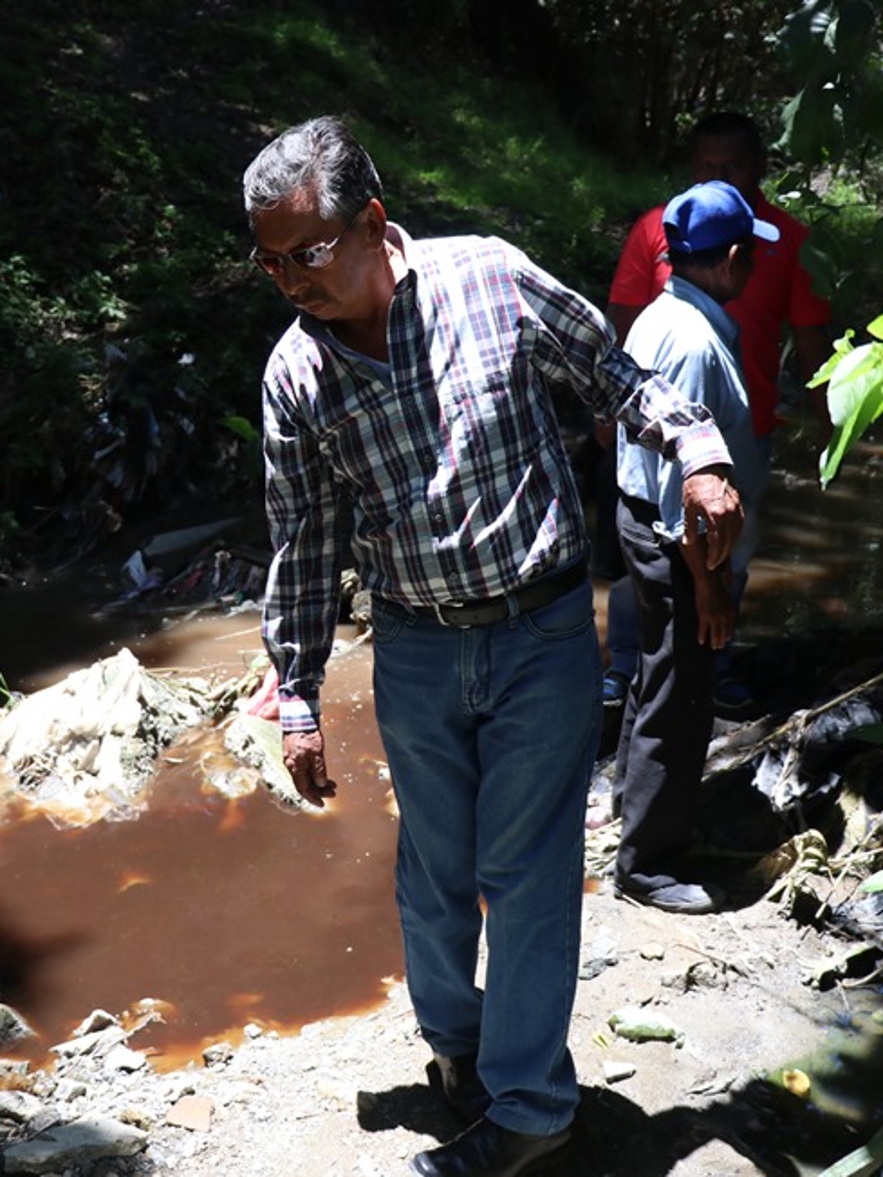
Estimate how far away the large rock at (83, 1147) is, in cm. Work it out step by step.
Opposite edges: (3, 1164), (146, 1132)
True span ~ 30.1 cm
Span in pixels = sqrt((146 - 3)**2 + (1164 - 1132)**2) = 147 px
Focal length ~ 1450 px
Distance from the camera = focal length * true span / span in pixels = 1450 * 30.1 / 147 = 296.9 cm
